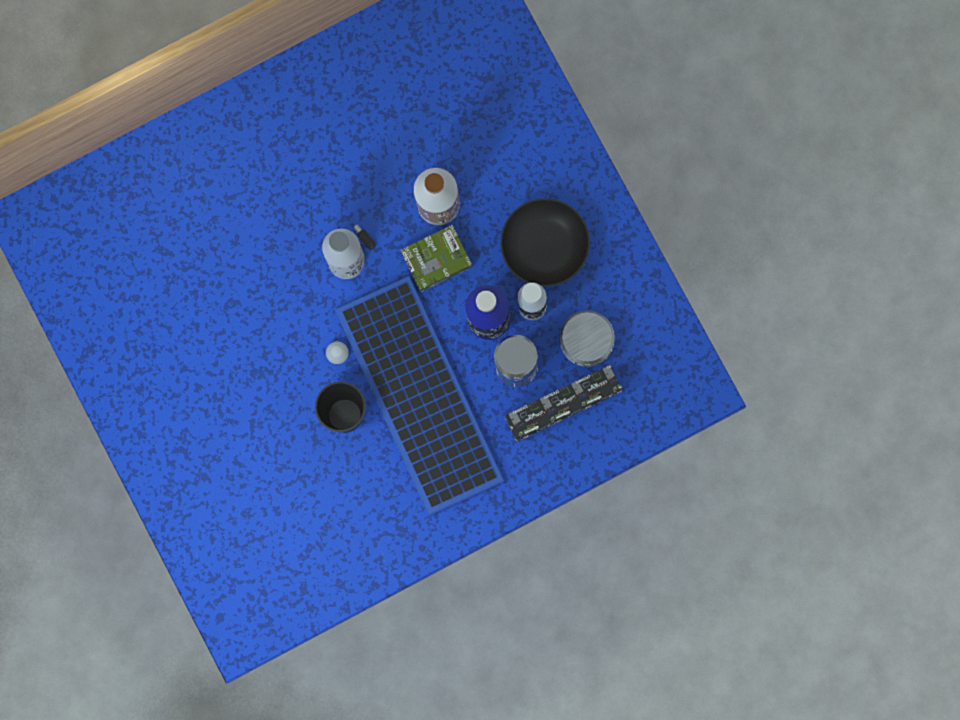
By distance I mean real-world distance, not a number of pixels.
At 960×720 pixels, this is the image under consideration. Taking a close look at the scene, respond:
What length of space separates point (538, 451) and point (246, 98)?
2.402ft

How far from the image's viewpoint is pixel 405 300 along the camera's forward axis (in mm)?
5105

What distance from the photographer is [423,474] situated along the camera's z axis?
5066mm

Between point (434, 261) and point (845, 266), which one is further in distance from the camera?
point (845, 266)

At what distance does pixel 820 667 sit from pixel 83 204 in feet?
5.130

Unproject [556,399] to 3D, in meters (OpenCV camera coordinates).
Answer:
(0.119, 0.061, 5.048)

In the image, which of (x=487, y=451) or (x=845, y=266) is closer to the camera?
(x=487, y=451)

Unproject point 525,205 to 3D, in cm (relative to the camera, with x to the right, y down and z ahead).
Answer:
(7.1, -24.3, 510.7)

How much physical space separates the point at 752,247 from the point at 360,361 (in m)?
1.017

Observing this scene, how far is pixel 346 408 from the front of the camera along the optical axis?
5096 millimetres

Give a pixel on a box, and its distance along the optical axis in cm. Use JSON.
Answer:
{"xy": [563, 403], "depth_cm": 504.7}

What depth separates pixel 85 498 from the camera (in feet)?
19.020

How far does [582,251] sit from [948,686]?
45.85 inches

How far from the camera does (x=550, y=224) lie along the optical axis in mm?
5129

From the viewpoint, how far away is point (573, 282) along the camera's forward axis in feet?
16.795

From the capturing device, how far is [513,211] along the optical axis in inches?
201.01

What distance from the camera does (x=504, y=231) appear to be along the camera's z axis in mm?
5104

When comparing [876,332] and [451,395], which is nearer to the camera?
[451,395]

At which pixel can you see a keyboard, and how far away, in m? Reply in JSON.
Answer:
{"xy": [419, 395], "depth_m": 5.086}
